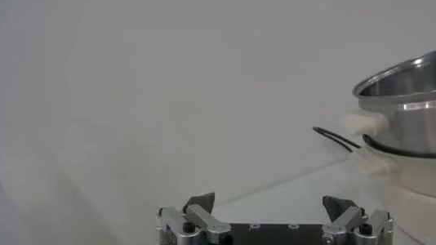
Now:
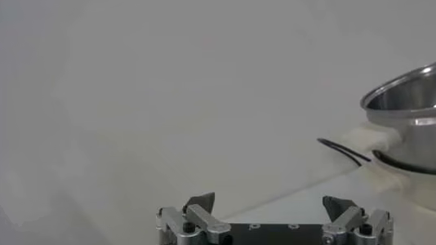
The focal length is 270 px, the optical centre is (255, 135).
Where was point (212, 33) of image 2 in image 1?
[208, 20]
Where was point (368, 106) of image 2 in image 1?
[360, 94]
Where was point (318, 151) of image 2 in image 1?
[311, 140]
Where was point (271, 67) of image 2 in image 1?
[266, 55]
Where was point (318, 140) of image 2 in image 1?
[312, 128]
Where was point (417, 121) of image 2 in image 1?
[405, 106]
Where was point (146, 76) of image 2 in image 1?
[141, 61]
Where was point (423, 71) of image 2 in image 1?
[414, 62]
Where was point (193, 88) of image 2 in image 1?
[188, 75]
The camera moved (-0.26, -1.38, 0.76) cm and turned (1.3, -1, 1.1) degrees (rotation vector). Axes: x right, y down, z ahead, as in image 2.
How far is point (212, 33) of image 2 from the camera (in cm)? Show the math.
In image 1: (208, 20)
Lens distortion: small
Corrected for the turn = (208, 20) rotated by (-1.3, 1, -1.1) degrees = (211, 28)
Parallax in y = 28 - 33 = -5 px, too small to triangulate
Depth by eye ≈ 59.8 cm
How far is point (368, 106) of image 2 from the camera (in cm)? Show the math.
In image 1: (360, 94)
Lens distortion: small
Corrected for the turn = (360, 94) rotated by (-1.3, 1, -1.1) degrees = (364, 98)
Parallax in y = 98 - 106 = -8 px, too small to triangulate
Depth by eye ≈ 40.8 cm
